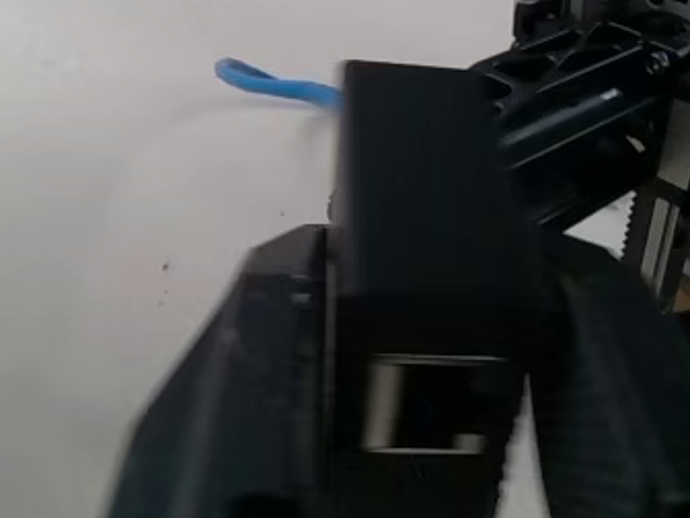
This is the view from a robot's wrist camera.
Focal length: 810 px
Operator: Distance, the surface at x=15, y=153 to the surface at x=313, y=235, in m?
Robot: 0.207 metres
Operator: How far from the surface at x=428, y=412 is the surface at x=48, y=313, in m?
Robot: 0.177 metres
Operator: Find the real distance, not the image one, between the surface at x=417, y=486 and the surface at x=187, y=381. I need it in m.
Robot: 0.029 metres
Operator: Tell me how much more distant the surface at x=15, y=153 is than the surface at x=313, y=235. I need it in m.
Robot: 0.175 metres
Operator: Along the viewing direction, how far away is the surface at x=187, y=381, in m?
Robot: 0.071 metres
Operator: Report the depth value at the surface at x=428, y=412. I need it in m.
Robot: 0.080 metres
